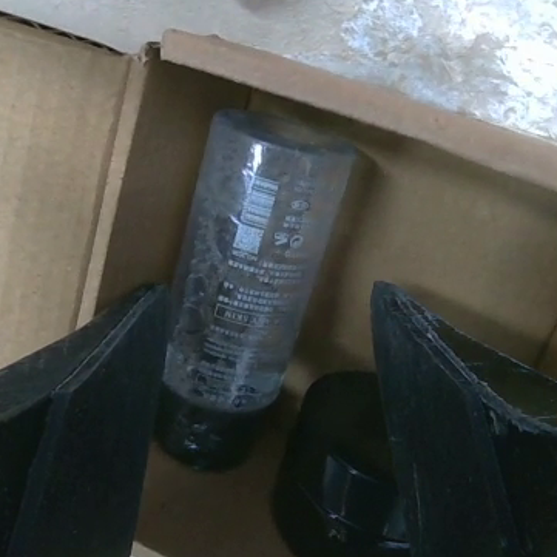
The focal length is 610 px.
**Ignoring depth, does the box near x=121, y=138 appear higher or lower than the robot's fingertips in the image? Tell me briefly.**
In the image, the box near x=121, y=138 appears higher than the robot's fingertips.

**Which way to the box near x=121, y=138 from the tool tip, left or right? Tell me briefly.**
The box near x=121, y=138 is positioned to the gripper's left.

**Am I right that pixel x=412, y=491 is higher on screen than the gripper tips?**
No.

